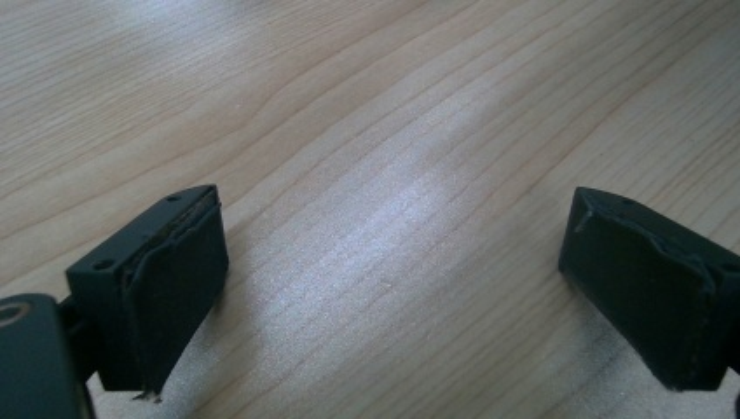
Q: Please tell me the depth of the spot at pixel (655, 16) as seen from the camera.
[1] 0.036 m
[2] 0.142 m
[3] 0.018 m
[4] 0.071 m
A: 2
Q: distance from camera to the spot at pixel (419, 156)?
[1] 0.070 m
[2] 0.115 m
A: 2
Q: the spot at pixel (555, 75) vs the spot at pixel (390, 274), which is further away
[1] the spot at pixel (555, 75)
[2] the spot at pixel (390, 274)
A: 1
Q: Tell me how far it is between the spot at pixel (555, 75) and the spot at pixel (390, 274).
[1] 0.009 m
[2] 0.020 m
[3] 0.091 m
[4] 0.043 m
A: 3
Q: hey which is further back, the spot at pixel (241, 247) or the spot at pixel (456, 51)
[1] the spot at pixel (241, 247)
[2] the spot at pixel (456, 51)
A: 2
